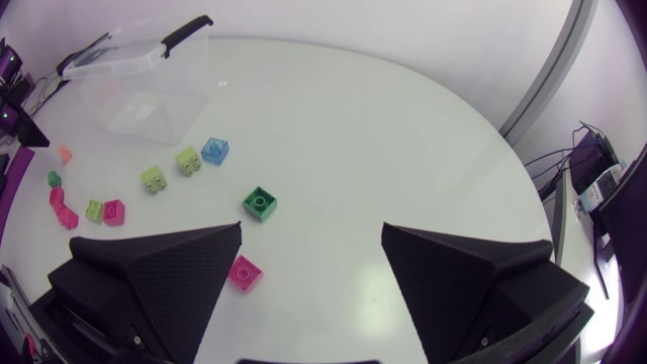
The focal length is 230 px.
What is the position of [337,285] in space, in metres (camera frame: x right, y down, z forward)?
(0.027, 0.137, 0.249)

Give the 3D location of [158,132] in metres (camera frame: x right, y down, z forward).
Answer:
(-0.264, -0.063, 0.321)

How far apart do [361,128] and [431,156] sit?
0.474 ft

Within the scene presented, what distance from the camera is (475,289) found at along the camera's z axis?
4.1 centimetres

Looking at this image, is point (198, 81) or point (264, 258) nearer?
point (264, 258)

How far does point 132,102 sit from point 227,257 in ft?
1.078

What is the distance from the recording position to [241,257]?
0.235m

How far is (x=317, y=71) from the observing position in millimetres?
519

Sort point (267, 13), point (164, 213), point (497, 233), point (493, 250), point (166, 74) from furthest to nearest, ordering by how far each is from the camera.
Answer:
point (267, 13) > point (497, 233) > point (164, 213) > point (166, 74) > point (493, 250)

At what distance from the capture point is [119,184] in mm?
281

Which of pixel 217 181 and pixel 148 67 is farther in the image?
pixel 217 181

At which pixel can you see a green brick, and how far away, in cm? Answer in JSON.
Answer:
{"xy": [260, 202], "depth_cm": 28.8}

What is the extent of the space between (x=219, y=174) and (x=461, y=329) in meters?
0.333

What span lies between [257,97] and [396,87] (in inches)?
13.34

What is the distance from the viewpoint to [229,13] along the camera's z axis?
55.2 centimetres

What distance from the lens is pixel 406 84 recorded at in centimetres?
54.7

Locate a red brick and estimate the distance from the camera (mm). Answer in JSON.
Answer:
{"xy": [244, 272], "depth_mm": 230}

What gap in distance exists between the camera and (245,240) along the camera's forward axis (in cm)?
26.9

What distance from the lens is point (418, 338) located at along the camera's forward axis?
0.210 m
